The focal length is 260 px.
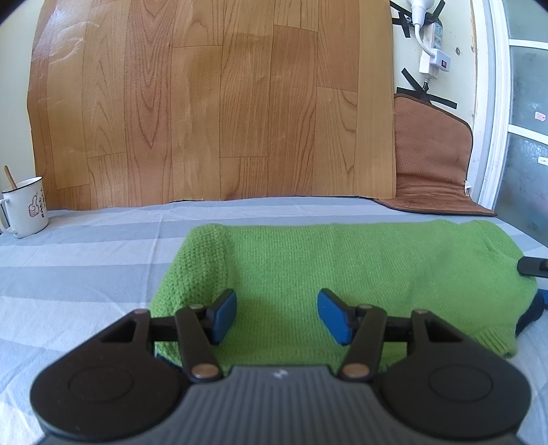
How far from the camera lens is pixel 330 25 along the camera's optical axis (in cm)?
35.0

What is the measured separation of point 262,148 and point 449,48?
1.875 feet

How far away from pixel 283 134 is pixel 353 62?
0.20 m

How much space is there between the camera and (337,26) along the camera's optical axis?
0.35 meters

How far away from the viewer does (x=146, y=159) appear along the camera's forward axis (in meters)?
0.39

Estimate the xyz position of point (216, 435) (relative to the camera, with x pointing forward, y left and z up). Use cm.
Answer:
(3.8, 1.3, -4.0)

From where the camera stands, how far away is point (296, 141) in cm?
43.8

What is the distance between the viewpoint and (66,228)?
0.947ft

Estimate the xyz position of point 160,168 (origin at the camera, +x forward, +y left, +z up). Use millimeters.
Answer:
(399, 208, 114)

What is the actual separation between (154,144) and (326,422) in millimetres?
448

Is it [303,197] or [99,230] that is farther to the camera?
[303,197]

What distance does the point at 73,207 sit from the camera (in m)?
0.37

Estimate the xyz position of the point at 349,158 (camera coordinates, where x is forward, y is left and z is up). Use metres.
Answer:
(0.467, -0.135, 0.147)

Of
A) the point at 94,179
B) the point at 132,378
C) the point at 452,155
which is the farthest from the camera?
the point at 452,155

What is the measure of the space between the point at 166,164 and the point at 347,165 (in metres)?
0.34

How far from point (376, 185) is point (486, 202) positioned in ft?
1.31

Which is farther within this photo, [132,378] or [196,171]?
[196,171]

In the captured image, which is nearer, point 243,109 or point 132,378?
point 132,378

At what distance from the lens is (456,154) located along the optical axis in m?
0.53

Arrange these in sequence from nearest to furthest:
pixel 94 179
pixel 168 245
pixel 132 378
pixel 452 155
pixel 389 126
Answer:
pixel 132 378, pixel 168 245, pixel 94 179, pixel 389 126, pixel 452 155

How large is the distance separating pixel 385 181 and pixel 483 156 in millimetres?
395

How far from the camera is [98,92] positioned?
0.987 feet

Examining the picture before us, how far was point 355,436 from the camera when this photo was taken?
38mm
